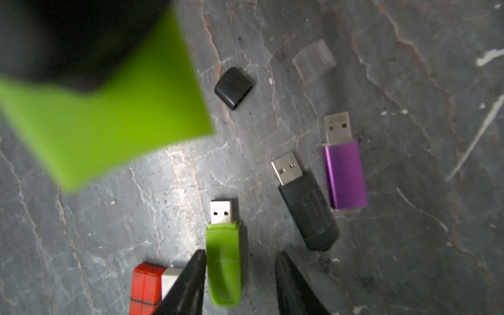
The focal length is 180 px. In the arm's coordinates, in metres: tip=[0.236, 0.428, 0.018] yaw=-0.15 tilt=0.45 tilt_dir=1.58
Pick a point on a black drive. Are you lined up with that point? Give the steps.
Black drive: at (305, 202)
Where the gripper would land: (243, 258)
Error right in the image ≈ 0.031 m
Error up in the image ≈ 0.029 m
Image right, in the arm's axes = (cos(yaw), sin(yaw)) = (cos(-0.15), sin(-0.15)) = (0.989, -0.149)
Image up, in the arm's axes = (-sin(yaw), cos(yaw)) = (0.149, 0.989)
Move = error right × image right + error up × image up = 0.031 × (0.989, -0.149) + 0.029 × (0.149, 0.989) = (0.035, 0.024) m
New position = tip + move = (0.236, 0.428) + (0.035, 0.024) = (0.271, 0.452) m
Length of the move = √(0.035² + 0.024²) = 0.042 m
Lined up (within 0.02 m)? 0.042 ≥ 0.02, so no
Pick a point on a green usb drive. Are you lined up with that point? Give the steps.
Green usb drive: at (223, 259)
Where the gripper would land: (243, 258)
Error right in the image ≈ -0.011 m
Error up in the image ≈ 0.000 m
Image right, in the arm's axes = (cos(yaw), sin(yaw)) = (cos(-0.15), sin(-0.15)) = (0.989, -0.149)
Image up, in the arm's axes = (-sin(yaw), cos(yaw)) = (0.149, 0.989)
Move = error right × image right + error up × image up = -0.011 × (0.989, -0.149) + 0.000 × (0.149, 0.989) = (-0.011, 0.002) m
New position = tip + move = (0.236, 0.428) + (-0.011, 0.002) = (0.225, 0.430) m
Length of the move = √((-0.011)² + 0.002²) = 0.011 m
Lined up (within 0.02 m)? 0.011 < 0.02, so yes
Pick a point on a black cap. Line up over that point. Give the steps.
Black cap: at (234, 87)
Where the gripper would land: (243, 258)
Error right in the image ≈ -0.006 m
Error up in the image ≈ 0.085 m
Image right, in the arm's axes = (cos(yaw), sin(yaw)) = (cos(-0.15), sin(-0.15)) = (0.989, -0.149)
Image up, in the arm's axes = (-sin(yaw), cos(yaw)) = (0.149, 0.989)
Move = error right × image right + error up × image up = -0.006 × (0.989, -0.149) + 0.085 × (0.149, 0.989) = (0.007, 0.085) m
New position = tip + move = (0.236, 0.428) + (0.007, 0.085) = (0.243, 0.513) m
Length of the move = √(0.007² + 0.085²) = 0.085 m
Lined up to begin with (within 0.02 m)? 0.085 ≥ 0.02, so no
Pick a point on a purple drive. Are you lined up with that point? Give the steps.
Purple drive: at (345, 174)
Where the gripper would land: (243, 258)
Error right in the image ≈ 0.051 m
Error up in the image ≈ 0.043 m
Image right, in the arm's axes = (cos(yaw), sin(yaw)) = (cos(-0.15), sin(-0.15)) = (0.989, -0.149)
Image up, in the arm's axes = (-sin(yaw), cos(yaw)) = (0.149, 0.989)
Move = error right × image right + error up × image up = 0.051 × (0.989, -0.149) + 0.043 × (0.149, 0.989) = (0.057, 0.035) m
New position = tip + move = (0.236, 0.428) + (0.057, 0.035) = (0.293, 0.463) m
Length of the move = √(0.057² + 0.035²) = 0.067 m
Lined up (within 0.02 m)? 0.067 ≥ 0.02, so no
